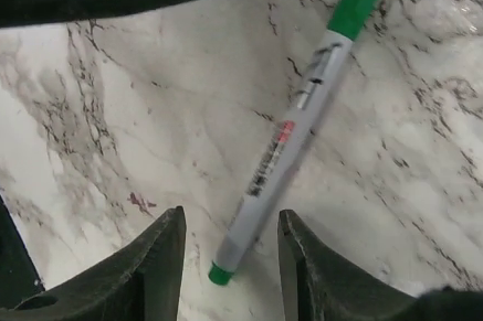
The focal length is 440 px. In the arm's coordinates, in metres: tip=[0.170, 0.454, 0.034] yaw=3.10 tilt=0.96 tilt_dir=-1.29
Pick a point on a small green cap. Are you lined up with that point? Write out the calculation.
Small green cap: pixel (218, 276)
Spot straight below the gripper: (246, 216)
Offset right in the image ≈ -0.013 m
Offset up in the image ≈ -0.024 m
Image right, in the arm's axes = (cos(yaw), sin(yaw)) = (cos(3.10), sin(3.10)) = (-0.999, 0.042)
Image up, in the arm's axes = (-sin(yaw), cos(yaw)) = (-0.042, -0.999)
Move = offset right · image right + offset up · image up = -0.013 · (-0.999, 0.042) + (-0.024) · (-0.042, -0.999) = (0.014, 0.023) m
Goal = tip + move = (0.170, 0.454) + (0.014, 0.023) = (0.184, 0.477) m
Distance to move = √(0.014² + 0.023²) = 0.027 m
Lined up (within 0.02 m)? 0.027 ≥ 0.02, so no
